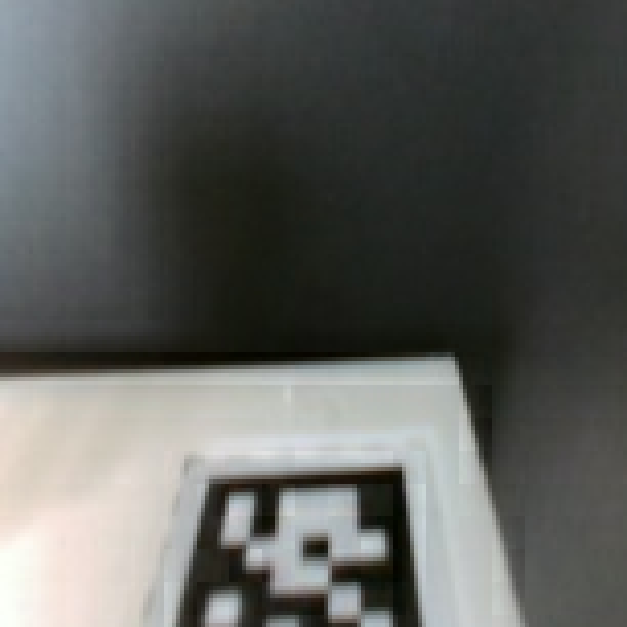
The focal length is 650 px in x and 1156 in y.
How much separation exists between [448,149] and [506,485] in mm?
29

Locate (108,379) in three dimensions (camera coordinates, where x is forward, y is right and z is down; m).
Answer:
(0.086, -0.026, 0.005)

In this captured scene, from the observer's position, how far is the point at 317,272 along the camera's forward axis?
0.087 meters

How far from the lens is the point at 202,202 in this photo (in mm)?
87

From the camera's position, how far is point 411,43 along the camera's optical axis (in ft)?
0.268

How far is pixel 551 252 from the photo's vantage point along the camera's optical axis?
85 millimetres

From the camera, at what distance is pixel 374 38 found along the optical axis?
82 millimetres

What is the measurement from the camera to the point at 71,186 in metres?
0.087

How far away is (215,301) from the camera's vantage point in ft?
0.292

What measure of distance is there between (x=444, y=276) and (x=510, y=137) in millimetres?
13

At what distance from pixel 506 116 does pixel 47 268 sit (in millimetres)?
61

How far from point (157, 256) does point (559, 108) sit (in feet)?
0.176

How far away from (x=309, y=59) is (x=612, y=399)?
5.0cm

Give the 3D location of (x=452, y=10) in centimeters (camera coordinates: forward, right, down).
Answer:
(8.1, 1.7, -2.1)

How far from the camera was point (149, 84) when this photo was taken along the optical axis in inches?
3.31

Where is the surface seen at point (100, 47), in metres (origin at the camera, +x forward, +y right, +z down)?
(0.084, -0.026, -0.019)

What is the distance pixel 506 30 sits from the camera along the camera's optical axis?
3.17 inches
